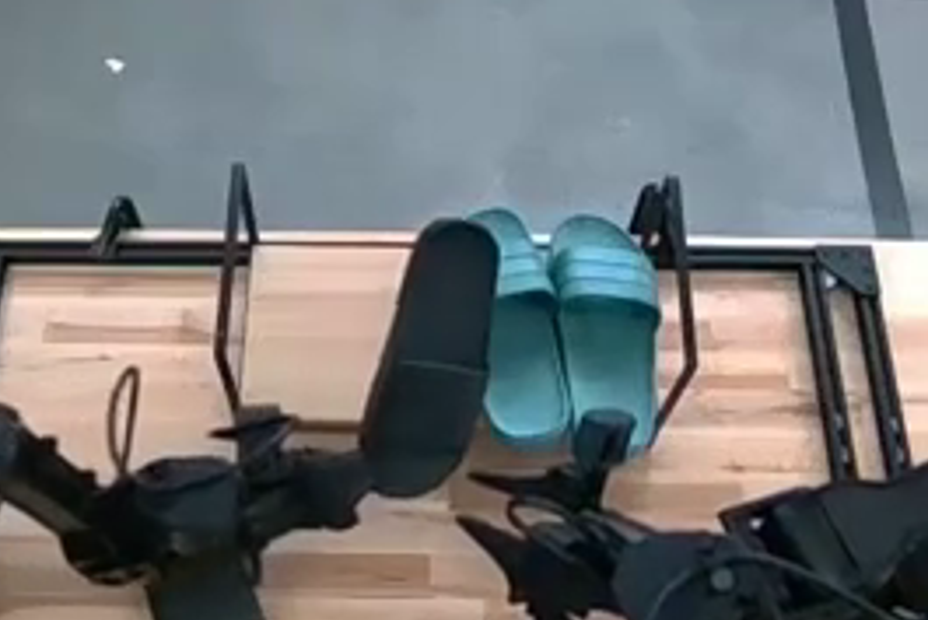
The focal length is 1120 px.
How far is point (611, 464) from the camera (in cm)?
71.4
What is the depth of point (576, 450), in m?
0.707
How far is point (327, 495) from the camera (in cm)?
86.2
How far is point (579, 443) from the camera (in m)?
0.705
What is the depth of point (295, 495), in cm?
92.0
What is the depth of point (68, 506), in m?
0.814
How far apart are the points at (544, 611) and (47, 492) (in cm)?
36.0
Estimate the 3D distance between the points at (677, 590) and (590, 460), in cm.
12.0
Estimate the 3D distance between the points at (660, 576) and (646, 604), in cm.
1.7
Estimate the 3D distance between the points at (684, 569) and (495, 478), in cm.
18.0
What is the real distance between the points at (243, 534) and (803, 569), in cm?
44.0
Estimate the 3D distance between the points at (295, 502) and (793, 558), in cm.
40.8
